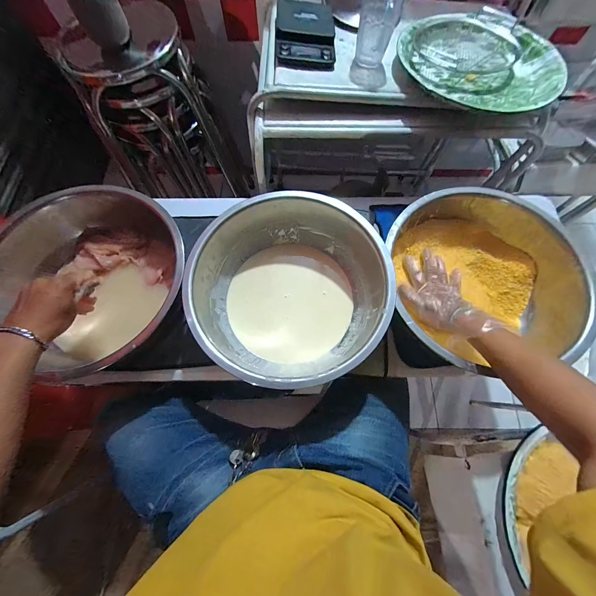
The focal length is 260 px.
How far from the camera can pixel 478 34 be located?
24.33 inches

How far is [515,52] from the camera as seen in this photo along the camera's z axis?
1.861ft

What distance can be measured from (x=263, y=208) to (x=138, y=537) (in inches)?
23.26

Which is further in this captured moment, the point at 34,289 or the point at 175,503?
the point at 175,503

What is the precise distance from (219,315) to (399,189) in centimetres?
121.8

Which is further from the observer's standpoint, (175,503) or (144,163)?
(144,163)

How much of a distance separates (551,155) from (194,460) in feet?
3.831

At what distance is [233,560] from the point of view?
266 millimetres

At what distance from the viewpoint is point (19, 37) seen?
38.11 inches

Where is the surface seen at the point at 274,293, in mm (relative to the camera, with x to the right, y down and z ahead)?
(-53, -9, 579)

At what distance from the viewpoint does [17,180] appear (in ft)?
3.410

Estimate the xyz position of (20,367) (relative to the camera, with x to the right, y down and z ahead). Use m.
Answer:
(-0.349, 0.088, 0.332)

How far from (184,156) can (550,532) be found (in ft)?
3.199

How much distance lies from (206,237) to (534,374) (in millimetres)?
529

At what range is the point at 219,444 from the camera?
1.586 ft

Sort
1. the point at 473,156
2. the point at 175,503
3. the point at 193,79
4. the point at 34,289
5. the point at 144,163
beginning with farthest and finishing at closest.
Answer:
the point at 473,156 → the point at 144,163 → the point at 193,79 → the point at 175,503 → the point at 34,289

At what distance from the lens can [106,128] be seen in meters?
0.682

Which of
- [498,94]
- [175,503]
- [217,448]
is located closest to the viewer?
[175,503]

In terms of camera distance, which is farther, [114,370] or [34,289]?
[114,370]

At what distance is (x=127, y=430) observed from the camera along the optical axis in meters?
0.480

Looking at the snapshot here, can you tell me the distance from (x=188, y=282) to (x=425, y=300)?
0.430m

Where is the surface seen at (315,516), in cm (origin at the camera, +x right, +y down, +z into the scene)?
(2.1, 26.5, 32.0)

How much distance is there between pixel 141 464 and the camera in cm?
45.2
